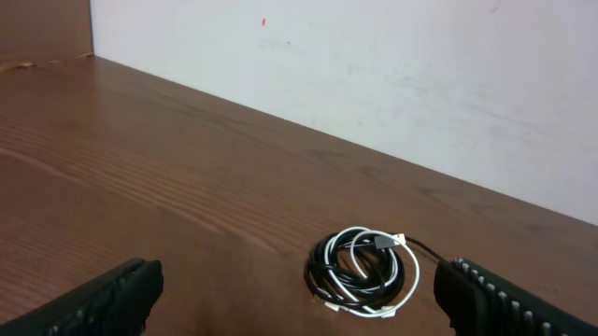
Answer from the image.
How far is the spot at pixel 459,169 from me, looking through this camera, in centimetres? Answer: Estimated at 59.0 cm.
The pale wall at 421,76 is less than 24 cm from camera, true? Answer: No
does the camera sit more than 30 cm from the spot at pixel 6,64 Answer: Yes
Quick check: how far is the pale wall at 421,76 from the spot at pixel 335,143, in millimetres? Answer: Looks like 192 mm.
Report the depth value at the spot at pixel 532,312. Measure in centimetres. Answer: It's 6.3 cm away.
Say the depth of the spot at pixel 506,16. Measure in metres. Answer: 0.466 m, roughly.
